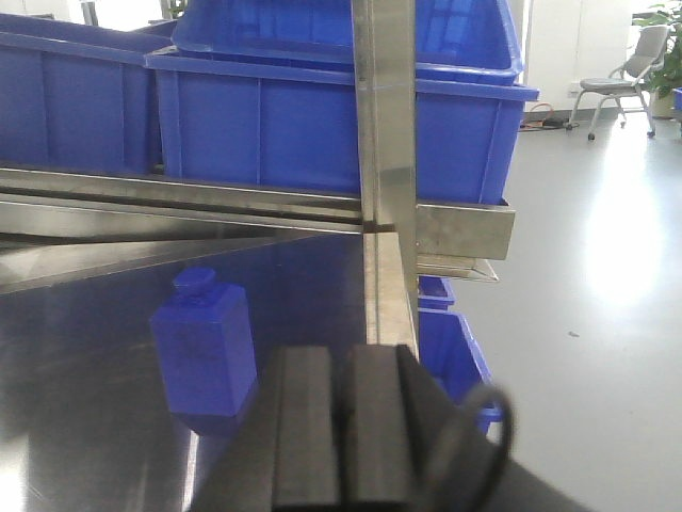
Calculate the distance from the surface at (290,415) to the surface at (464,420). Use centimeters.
2.9 cm
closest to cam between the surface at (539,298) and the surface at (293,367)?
The surface at (293,367)
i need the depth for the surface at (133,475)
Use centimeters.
28.9 cm
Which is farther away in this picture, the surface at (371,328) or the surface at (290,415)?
The surface at (371,328)
